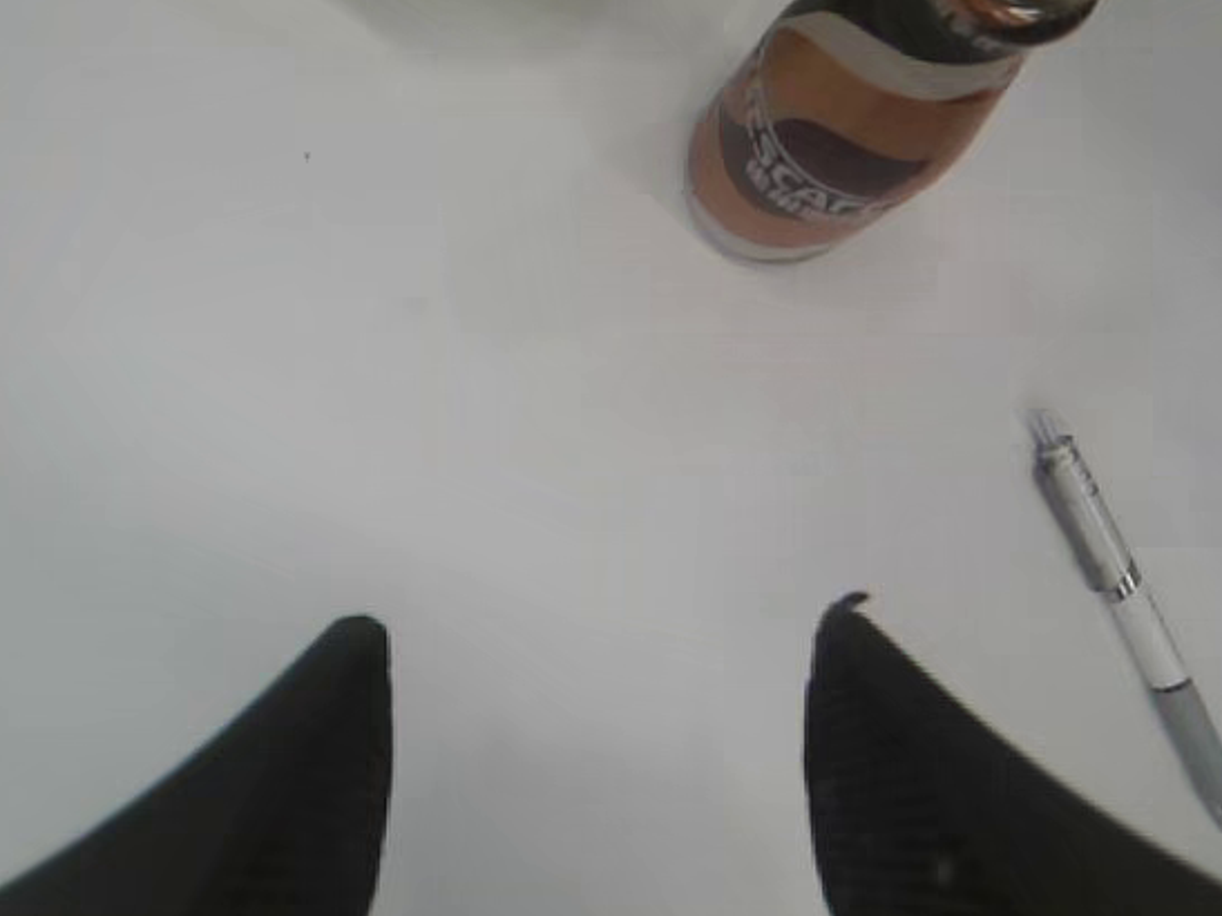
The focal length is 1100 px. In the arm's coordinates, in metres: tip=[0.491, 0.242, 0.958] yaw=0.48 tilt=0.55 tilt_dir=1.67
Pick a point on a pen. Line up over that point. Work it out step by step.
Pen: pixel (1068, 485)
Spot straight below the gripper: (433, 610)
Offset right in the image: about 0.196 m
Offset up in the image: about 0.040 m
Image right, in the arm's axes = (cos(yaw), sin(yaw)) = (cos(0.48), sin(0.48)) = (0.887, 0.462)
Image up, in the arm's axes = (-sin(yaw), cos(yaw)) = (-0.462, 0.887)
Move = offset right * image right + offset up * image up = 0.196 * (0.887, 0.462) + 0.040 * (-0.462, 0.887) = (0.155, 0.126) m
New position = tip + move = (0.491, 0.242) + (0.155, 0.126) = (0.646, 0.368) m
Length of the move = sqrt(0.155^2 + 0.126^2) = 0.200 m
Lined up before the move (within 0.02 m)? 0.200 >= 0.02, so no
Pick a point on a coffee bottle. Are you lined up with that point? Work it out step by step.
Coffee bottle: pixel (872, 83)
Spot straight below the gripper: (433, 610)
Offset right in the image: about 0.082 m
Offset up in the image: about 0.119 m
Image right, in the arm's axes = (cos(yaw), sin(yaw)) = (cos(0.48), sin(0.48)) = (0.887, 0.462)
Image up, in the arm's axes = (-sin(yaw), cos(yaw)) = (-0.462, 0.887)
Move = offset right * image right + offset up * image up = 0.082 * (0.887, 0.462) + 0.119 * (-0.462, 0.887) = (0.018, 0.143) m
New position = tip + move = (0.491, 0.242) + (0.018, 0.143) = (0.509, 0.385) m
Length of the move = sqrt(0.018^2 + 0.143^2) = 0.144 m
Lined up (within 0.02 m)? 0.144 >= 0.02, so no
